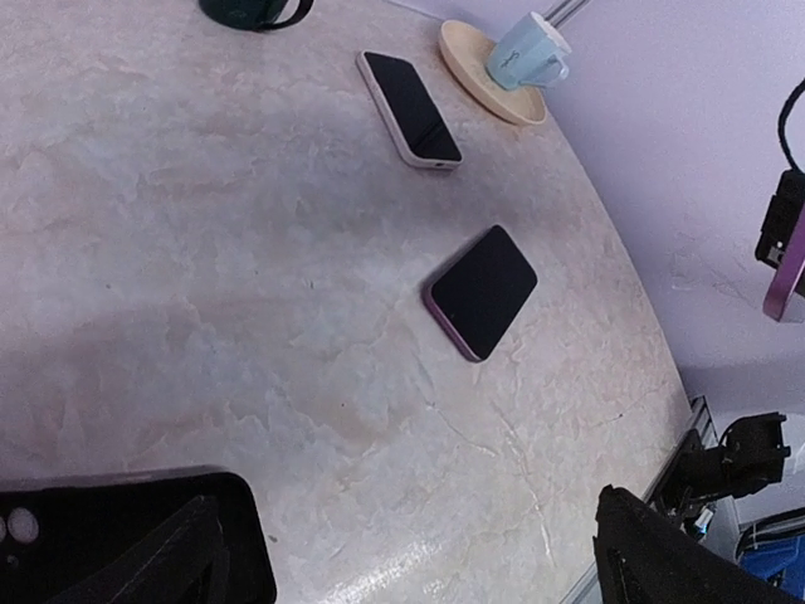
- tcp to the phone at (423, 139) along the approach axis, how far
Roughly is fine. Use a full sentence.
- The axial distance from the jaws to the phone at (423, 139) is 36 centimetres.
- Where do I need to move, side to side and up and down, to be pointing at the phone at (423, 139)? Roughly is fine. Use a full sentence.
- Lining up the fingers on the phone at (423, 139) means moving them 2 centimetres right and 5 centimetres up.
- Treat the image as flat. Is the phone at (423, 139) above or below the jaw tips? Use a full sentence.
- The phone at (423, 139) appears above the jaw tips in the image.
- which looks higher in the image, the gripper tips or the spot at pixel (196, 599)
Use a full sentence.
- In the image, the gripper tips appear higher than the spot at pixel (196, 599).
